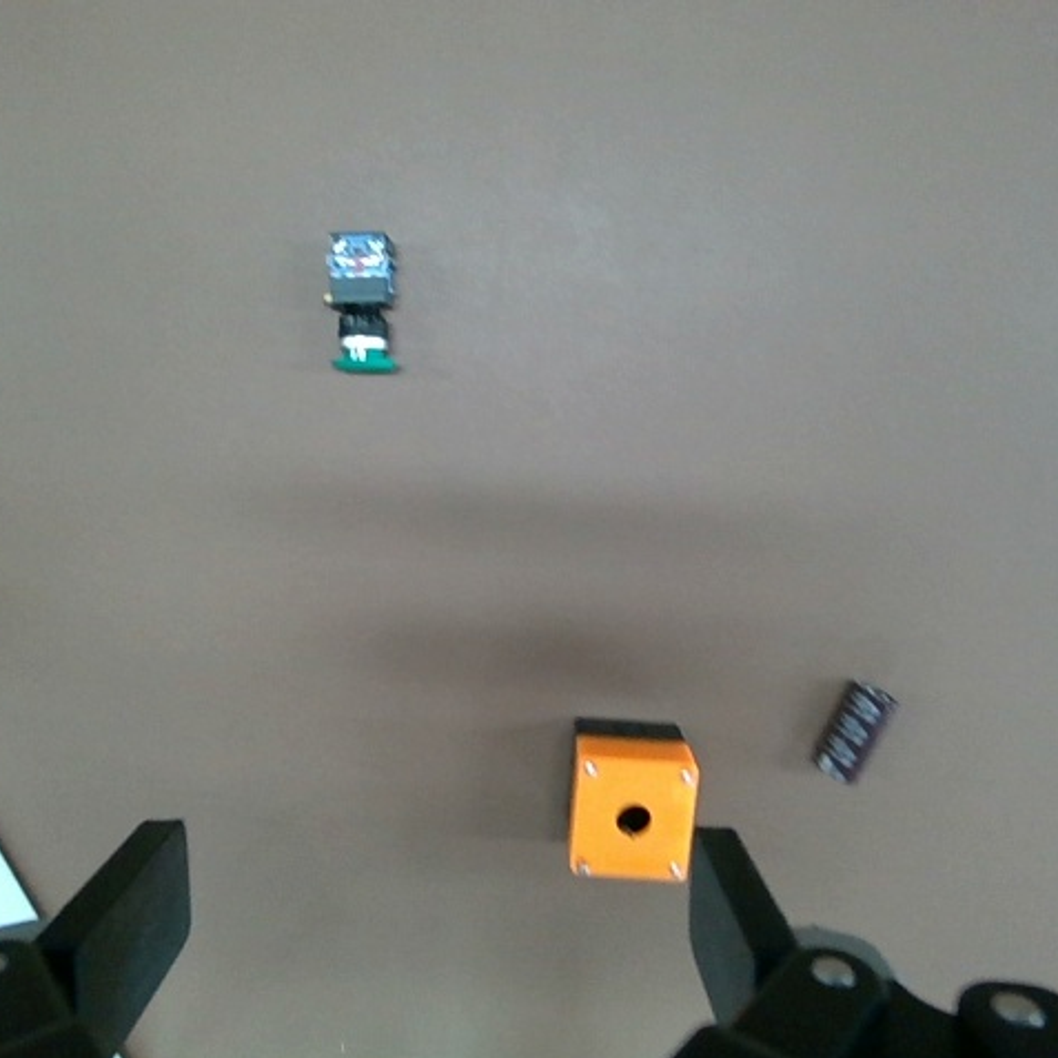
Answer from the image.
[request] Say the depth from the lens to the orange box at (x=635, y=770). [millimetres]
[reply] Around 524 millimetres.
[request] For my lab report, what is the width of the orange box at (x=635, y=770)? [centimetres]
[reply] 8 centimetres
